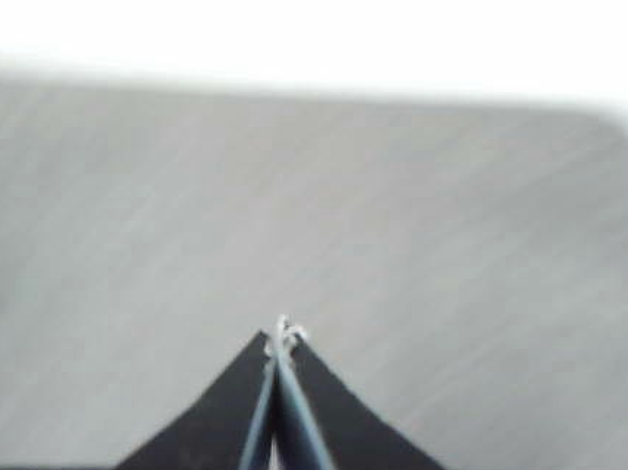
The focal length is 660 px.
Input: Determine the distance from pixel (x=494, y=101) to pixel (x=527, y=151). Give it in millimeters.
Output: 101mm
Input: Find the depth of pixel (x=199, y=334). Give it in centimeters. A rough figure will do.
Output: 50cm
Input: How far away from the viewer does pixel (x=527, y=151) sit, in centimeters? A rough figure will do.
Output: 74cm
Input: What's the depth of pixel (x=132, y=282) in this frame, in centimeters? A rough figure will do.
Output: 53cm
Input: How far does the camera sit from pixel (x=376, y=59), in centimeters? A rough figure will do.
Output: 76cm
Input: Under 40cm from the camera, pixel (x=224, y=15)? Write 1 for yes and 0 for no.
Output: 0
